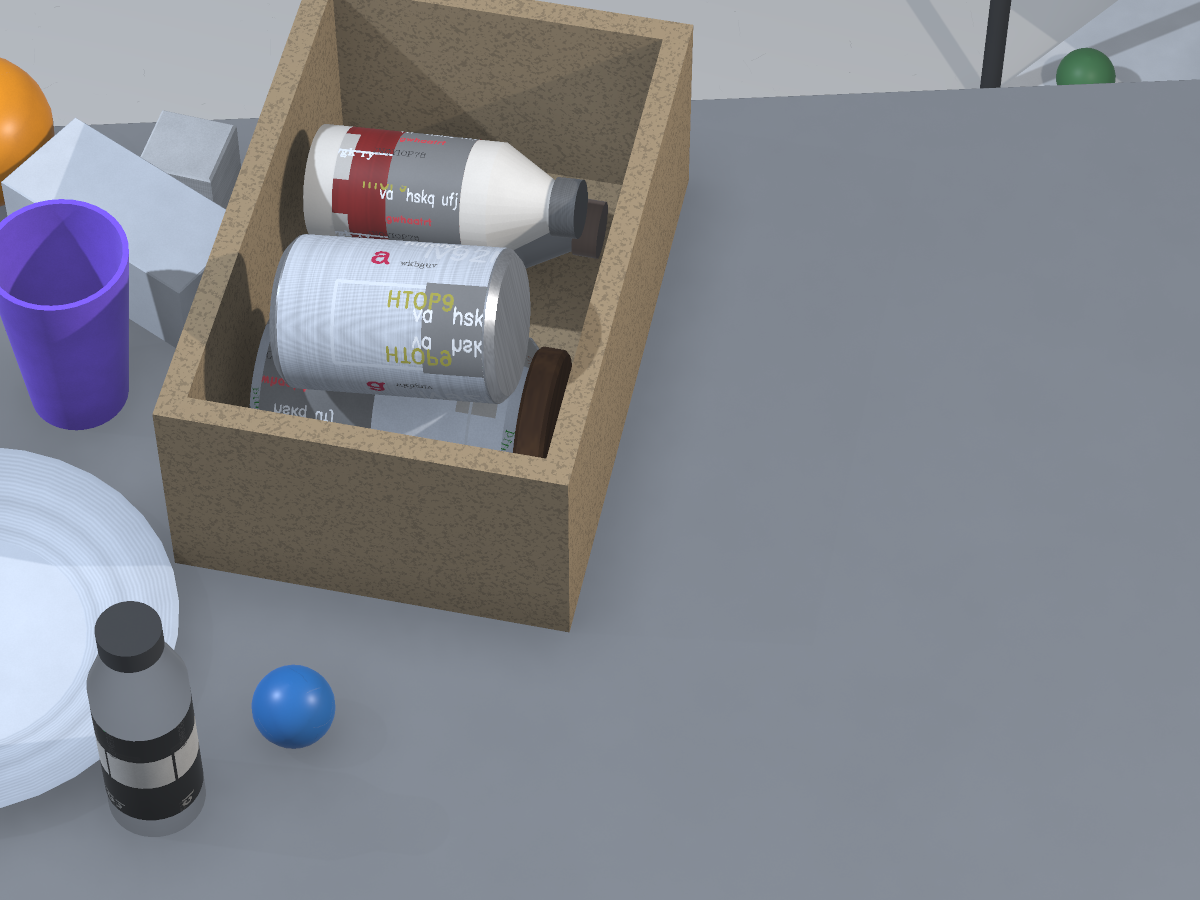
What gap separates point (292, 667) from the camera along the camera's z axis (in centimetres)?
178.4

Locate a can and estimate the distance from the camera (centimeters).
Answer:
(400,318), 175.9 centimeters

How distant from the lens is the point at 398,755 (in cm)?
179.7

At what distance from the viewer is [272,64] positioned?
3.313 meters

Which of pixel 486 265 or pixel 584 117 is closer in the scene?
pixel 486 265

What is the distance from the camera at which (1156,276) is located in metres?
1.978

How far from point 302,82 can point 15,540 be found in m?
0.272

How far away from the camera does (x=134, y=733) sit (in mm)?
1699

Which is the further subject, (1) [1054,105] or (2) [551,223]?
(1) [1054,105]

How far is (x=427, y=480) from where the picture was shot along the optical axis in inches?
69.49

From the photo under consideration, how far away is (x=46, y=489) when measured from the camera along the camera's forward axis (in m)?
1.875

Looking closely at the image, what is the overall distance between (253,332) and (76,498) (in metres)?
0.121

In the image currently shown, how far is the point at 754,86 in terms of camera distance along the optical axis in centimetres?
329.8

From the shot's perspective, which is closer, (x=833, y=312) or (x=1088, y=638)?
(x=1088, y=638)

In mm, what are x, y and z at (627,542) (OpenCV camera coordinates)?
(14, 46, 1873)

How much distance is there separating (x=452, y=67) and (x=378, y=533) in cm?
28.9

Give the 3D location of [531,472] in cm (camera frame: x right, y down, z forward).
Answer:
(-3.2, 1.0, 174.9)

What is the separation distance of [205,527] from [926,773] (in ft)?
1.210
